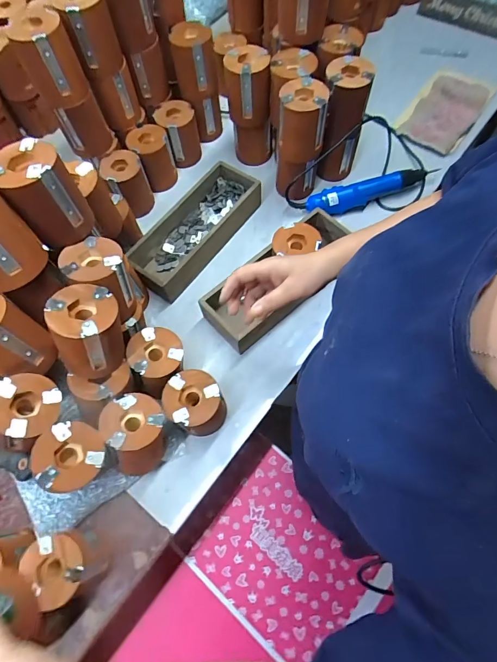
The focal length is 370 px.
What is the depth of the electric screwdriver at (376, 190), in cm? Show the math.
Edge pixels: (304, 204), (434, 171)
Real size across the view ≈ 26.1 cm
Size in the image = √((434 - 304)² + (204 - 171)²) = 134 px
Distance = focal length × real size / size in the image = 370 × 26.1 / 134 = 72.1 cm
